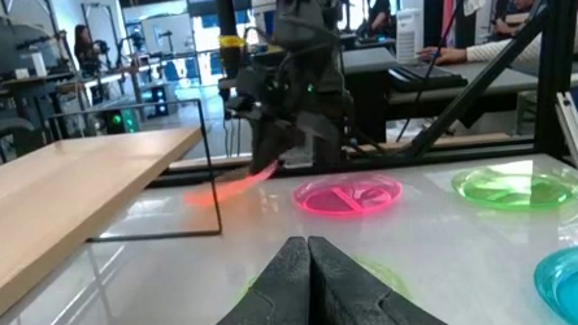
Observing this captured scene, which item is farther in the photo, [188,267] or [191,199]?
[191,199]

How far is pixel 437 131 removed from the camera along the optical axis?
729 millimetres

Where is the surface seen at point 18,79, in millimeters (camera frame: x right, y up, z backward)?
(-2368, 724, -3603)

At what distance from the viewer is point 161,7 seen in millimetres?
4991

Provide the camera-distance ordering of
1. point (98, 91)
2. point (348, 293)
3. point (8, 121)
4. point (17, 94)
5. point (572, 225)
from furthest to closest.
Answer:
point (98, 91), point (17, 94), point (8, 121), point (572, 225), point (348, 293)

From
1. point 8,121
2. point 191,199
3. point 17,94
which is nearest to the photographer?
point 191,199

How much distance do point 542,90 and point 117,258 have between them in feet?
2.299

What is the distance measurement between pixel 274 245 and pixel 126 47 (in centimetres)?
491.0

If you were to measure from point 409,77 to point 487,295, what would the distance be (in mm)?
817

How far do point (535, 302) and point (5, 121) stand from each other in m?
3.313

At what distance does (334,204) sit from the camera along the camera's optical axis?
606mm

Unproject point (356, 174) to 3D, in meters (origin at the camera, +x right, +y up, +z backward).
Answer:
(0.112, -0.021, -0.708)

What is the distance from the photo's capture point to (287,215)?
0.595 m

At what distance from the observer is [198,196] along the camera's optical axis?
0.705 metres

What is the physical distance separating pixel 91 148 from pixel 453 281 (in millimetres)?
415

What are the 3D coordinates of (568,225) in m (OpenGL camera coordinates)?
(0.315, -0.072, -0.482)

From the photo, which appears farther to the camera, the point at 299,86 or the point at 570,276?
the point at 299,86

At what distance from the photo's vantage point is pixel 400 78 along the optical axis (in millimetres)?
1099

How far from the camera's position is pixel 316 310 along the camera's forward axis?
0.282 ft

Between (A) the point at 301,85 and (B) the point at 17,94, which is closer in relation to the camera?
(A) the point at 301,85

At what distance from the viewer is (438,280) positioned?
1.347 feet

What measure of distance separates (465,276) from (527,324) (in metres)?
0.077

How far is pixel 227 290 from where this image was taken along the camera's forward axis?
43.2cm
